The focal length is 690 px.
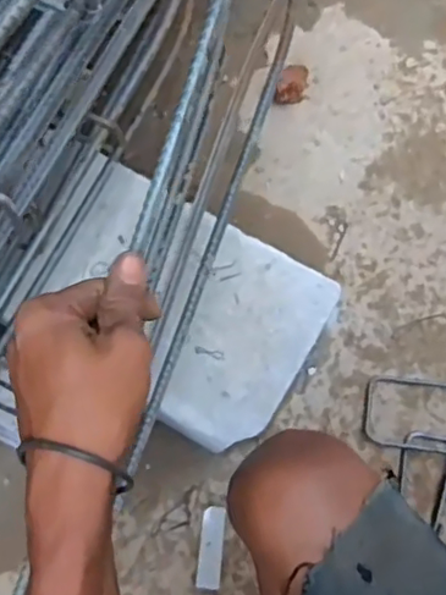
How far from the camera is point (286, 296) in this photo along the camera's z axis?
673mm

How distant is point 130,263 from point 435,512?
48.1 centimetres

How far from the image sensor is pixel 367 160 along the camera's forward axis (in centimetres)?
81.2

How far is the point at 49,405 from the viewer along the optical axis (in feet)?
0.990

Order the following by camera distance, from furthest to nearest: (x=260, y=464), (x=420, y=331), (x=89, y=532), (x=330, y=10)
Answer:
(x=330, y=10) > (x=420, y=331) > (x=260, y=464) > (x=89, y=532)

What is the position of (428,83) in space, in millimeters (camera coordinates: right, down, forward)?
(241, -250, 846)

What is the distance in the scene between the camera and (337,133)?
82.0cm

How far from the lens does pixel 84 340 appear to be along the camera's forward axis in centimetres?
31.4

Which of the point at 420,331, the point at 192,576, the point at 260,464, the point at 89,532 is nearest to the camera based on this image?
the point at 89,532

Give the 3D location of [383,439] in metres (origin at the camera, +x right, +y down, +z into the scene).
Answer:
(0.164, 0.146, 0.708)

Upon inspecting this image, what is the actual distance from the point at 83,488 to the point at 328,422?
0.455 metres

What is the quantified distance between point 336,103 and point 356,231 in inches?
6.32

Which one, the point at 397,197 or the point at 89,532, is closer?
the point at 89,532

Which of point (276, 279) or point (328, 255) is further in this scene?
point (328, 255)

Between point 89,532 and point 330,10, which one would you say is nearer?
point 89,532

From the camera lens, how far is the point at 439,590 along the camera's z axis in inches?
15.87

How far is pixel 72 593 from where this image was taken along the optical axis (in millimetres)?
290

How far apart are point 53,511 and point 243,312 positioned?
1.283 feet

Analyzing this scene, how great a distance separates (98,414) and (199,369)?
1.125ft

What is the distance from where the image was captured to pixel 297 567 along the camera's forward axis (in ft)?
1.296

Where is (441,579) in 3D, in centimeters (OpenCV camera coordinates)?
(13.1, 16.9, 40.9)

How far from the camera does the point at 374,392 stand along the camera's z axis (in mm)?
727

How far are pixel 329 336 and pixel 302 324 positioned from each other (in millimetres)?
89
